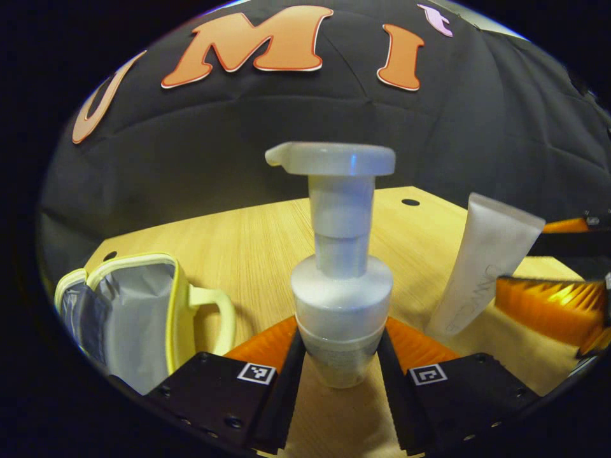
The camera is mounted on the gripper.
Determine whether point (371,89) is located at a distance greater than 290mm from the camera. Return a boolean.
true
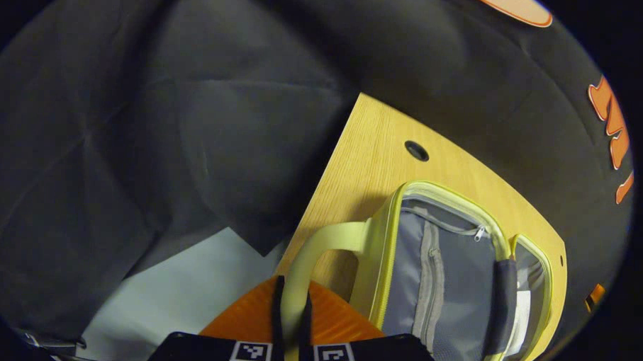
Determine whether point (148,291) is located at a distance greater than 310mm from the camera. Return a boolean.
true
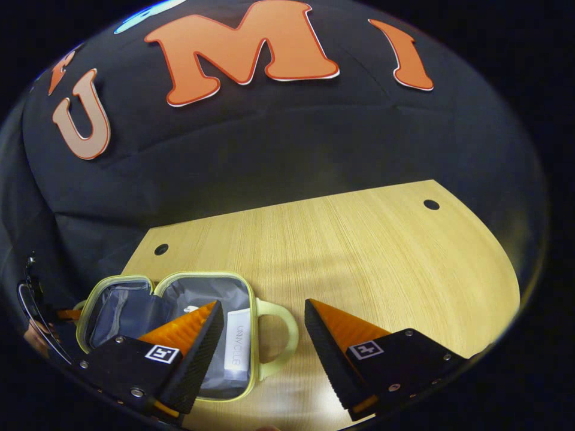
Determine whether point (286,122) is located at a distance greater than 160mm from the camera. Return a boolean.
true
